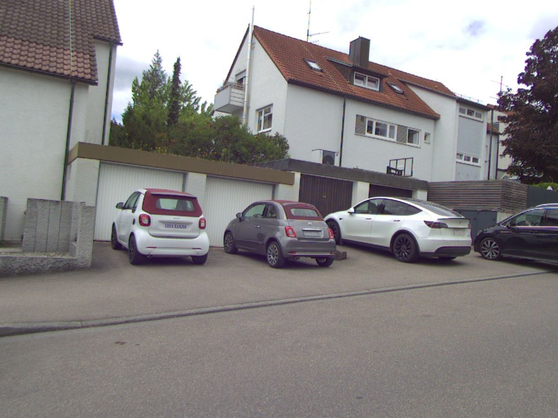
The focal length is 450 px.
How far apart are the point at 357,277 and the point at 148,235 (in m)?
4.36

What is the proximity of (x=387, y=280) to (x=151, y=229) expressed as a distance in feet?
16.0

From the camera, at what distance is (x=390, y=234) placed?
12.2 metres

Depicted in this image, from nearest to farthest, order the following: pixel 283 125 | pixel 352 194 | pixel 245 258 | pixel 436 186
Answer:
pixel 245 258, pixel 352 194, pixel 436 186, pixel 283 125

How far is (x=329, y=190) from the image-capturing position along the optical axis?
16087 mm

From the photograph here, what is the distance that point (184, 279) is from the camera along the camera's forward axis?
26.7 feet

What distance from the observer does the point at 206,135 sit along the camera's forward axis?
18495 millimetres

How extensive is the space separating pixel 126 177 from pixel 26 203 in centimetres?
254

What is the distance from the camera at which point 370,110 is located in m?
24.6

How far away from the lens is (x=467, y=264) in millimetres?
11530

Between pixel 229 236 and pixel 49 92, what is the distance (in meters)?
7.20

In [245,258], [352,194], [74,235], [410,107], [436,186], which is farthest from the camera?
[410,107]

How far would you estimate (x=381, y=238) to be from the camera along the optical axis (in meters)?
12.5

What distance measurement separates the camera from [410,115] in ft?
85.7

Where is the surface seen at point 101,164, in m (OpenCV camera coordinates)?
(-4.76, -1.16, 11.70)

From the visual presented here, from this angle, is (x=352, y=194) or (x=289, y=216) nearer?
(x=289, y=216)

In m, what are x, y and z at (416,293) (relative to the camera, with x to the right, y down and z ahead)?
(2.43, 1.43, 8.10)

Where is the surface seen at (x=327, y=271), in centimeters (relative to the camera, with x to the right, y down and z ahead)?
(105, 129, 980)

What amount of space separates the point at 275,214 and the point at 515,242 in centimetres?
681

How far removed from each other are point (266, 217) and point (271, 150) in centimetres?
958

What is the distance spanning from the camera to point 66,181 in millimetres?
12365

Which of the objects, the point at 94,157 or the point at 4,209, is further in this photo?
the point at 4,209

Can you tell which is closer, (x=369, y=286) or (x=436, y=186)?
(x=369, y=286)
